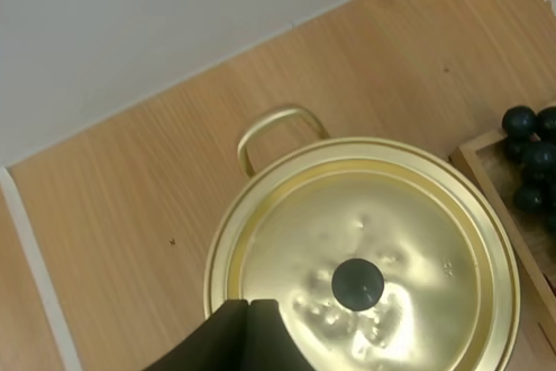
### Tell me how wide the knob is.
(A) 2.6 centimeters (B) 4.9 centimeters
(A)

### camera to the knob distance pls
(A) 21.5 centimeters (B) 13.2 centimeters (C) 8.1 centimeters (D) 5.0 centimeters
(A)

